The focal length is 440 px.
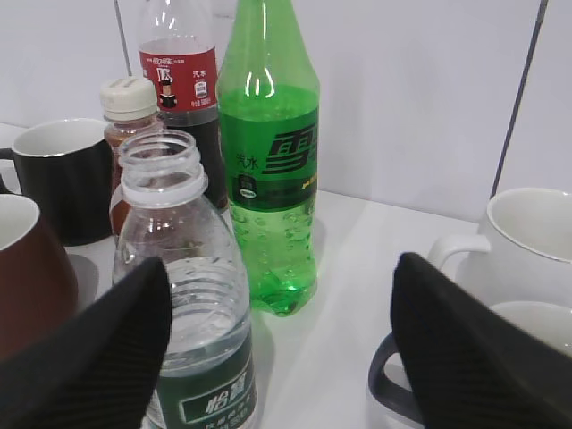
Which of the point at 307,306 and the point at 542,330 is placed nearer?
the point at 542,330

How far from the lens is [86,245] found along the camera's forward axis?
0.39m

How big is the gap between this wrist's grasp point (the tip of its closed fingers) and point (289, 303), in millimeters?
191

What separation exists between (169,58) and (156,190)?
21.6cm

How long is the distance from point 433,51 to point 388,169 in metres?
0.12

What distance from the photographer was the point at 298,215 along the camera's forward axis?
0.27 m

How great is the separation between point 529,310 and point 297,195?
13.4cm

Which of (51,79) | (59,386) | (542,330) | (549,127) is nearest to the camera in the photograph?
(59,386)

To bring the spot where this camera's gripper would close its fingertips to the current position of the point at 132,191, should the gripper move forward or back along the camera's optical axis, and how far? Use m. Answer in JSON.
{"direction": "forward", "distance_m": 0.036}

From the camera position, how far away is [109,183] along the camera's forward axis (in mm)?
387

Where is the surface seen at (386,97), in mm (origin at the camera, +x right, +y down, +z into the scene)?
(88, -90, 393)

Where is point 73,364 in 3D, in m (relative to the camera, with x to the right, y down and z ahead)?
(-0.035, 0.027, 0.072)

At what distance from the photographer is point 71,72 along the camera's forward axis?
0.54m

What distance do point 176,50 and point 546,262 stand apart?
0.29m

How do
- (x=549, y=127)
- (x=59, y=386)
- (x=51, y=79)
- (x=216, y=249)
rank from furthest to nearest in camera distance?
(x=51, y=79)
(x=549, y=127)
(x=216, y=249)
(x=59, y=386)

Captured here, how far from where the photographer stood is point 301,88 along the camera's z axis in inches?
9.37

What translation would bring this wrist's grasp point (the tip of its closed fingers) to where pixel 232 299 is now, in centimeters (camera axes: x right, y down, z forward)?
(-2.2, 1.8, 6.4)

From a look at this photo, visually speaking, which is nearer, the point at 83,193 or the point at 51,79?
the point at 83,193

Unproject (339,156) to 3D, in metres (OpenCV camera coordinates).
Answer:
(0.052, -0.042, 0.443)

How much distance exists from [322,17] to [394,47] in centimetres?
6.8

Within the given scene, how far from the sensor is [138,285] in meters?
0.10

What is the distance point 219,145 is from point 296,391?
0.22m

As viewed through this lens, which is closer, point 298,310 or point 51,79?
point 298,310

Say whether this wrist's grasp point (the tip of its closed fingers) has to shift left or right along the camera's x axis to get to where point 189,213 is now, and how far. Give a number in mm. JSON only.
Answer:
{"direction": "left", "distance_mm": 36}

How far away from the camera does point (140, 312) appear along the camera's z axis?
9.8 centimetres

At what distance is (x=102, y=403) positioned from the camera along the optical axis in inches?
3.13

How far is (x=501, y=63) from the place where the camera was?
0.34 m
